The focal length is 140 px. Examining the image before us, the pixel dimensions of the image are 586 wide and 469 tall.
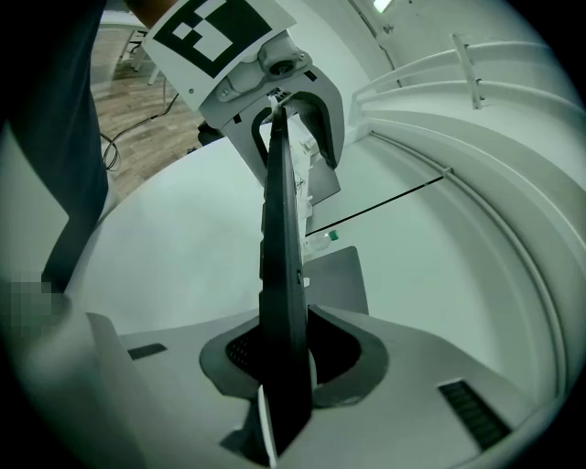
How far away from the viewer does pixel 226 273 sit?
32.5 cm

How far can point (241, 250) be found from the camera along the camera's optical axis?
38.7 cm

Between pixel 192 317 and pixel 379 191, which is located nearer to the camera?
pixel 192 317

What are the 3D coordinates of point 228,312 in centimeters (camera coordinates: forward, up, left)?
(28.8, -18.4, 15.4)

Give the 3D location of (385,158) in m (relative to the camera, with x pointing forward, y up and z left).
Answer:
(1.169, 0.811, -0.967)

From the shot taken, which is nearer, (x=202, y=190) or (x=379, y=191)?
(x=202, y=190)

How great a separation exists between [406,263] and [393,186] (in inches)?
26.20

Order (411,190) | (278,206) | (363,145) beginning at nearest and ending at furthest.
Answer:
(278,206) → (411,190) → (363,145)

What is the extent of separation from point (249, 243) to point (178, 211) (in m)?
0.220

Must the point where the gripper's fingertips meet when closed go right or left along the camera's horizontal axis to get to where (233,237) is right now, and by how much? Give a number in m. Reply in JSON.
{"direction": "left", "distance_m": 0.163}

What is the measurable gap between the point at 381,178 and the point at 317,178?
1.904 ft

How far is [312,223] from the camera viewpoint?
125.9 cm

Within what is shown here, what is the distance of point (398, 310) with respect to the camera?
447mm

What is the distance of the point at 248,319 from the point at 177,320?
0.260 meters

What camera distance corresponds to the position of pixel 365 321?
7.1cm

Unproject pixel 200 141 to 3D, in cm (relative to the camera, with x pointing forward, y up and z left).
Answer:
(76.9, 67.8, 66.6)

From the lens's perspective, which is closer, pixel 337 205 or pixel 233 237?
pixel 233 237

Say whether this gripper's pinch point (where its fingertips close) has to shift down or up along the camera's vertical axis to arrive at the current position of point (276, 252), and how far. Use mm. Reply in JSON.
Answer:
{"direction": "up", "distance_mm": 43}

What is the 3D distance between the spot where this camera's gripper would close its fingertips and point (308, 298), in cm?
40.9

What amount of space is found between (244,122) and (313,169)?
1293 millimetres

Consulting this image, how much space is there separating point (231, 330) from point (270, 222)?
0.068 meters

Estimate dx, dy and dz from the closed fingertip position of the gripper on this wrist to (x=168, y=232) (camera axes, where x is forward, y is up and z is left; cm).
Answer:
(12.9, 6.1, 25.8)

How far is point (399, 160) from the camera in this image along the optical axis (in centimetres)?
101.9

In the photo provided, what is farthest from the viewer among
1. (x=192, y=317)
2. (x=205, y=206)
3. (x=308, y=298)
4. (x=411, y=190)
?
(x=411, y=190)

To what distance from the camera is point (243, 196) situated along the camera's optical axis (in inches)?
18.42

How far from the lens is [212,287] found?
0.284 meters

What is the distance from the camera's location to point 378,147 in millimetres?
1377
